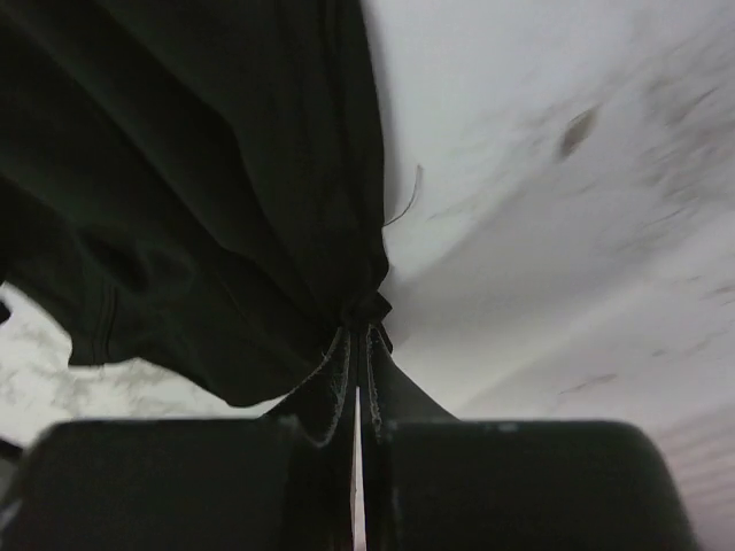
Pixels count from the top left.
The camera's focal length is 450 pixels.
The cloth at pixel (195, 195) and pixel (134, 441) differ in depth, and the closer of them is pixel (134, 441).
Pixel (310, 79) and pixel (423, 342) differ in depth, and the closer of them is pixel (310, 79).
Pixel (469, 23) and pixel (358, 316) differ in depth, and the closer of them is pixel (469, 23).
Pixel (240, 262) and pixel (590, 131) differ in depth, and the closer of them is pixel (590, 131).
The distance of the cloth at pixel (195, 195) from pixel (469, 23) is about 3.5 inches.
